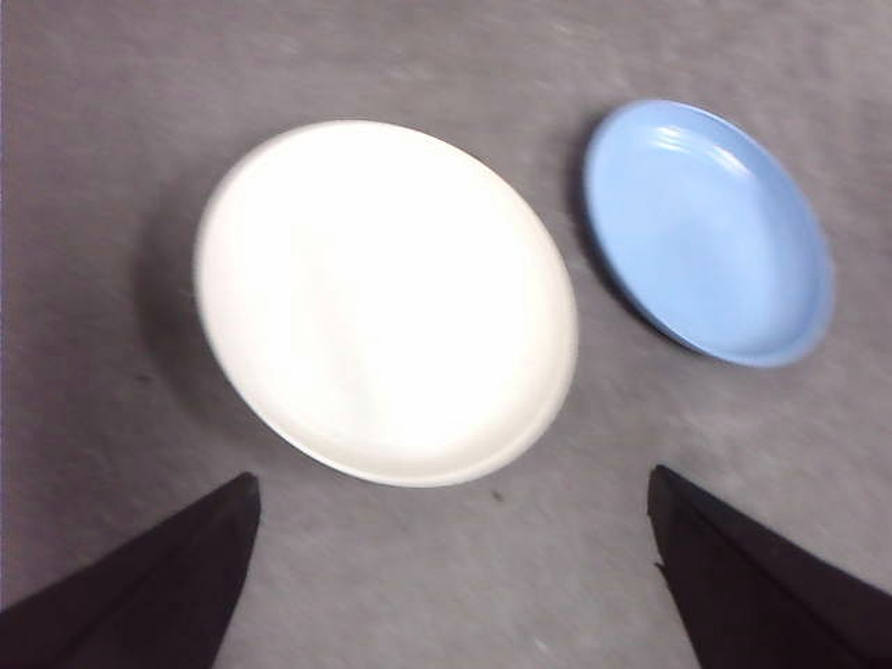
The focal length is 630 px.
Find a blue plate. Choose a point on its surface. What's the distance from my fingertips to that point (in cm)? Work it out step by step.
Where the fingertips would meet: at (461, 487), depth: about 12.3 cm
Blue plate: at (707, 233), depth: about 46.4 cm
Forward = object depth - fingertip depth = 46.4 - 12.3 = 34.1 cm
Right of the fingertips: about 18.2 cm
Down from the fingertips: about -10.4 cm
Straight-line distance = sqrt(forward^2 + right^2 + down^2) = sqrt(34.1^2 + 18.2^2 + (-10.4)^2) = 40.0 cm
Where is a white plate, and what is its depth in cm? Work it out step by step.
Location: (388, 310)
Edges: (215, 194), (556, 411)
Apparent size = sqrt((556 - 215)^2 + (411 - 194)^2) = 404 px
True size: about 20.9 cm
Depth = focal length * true size / apparent size = 630 * 20.9 / 404 = 32.6 cm
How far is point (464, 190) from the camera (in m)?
0.39
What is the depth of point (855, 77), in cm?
63.0
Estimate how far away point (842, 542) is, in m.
0.41
